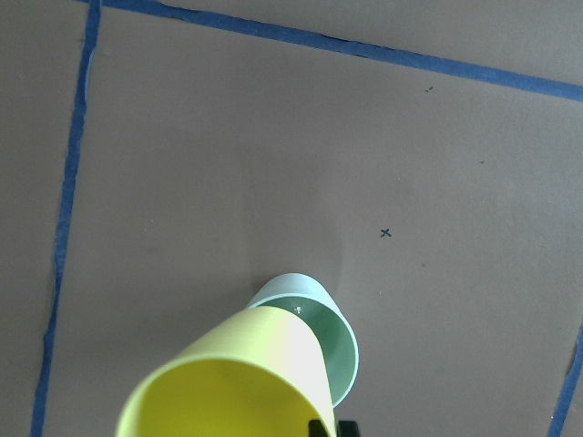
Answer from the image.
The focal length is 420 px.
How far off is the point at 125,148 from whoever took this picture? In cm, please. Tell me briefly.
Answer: 30.7 centimetres from the camera.
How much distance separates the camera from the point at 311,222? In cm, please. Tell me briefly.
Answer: Looks like 31.1 centimetres.
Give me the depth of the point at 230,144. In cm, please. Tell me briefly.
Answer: Looks like 30.5 centimetres.
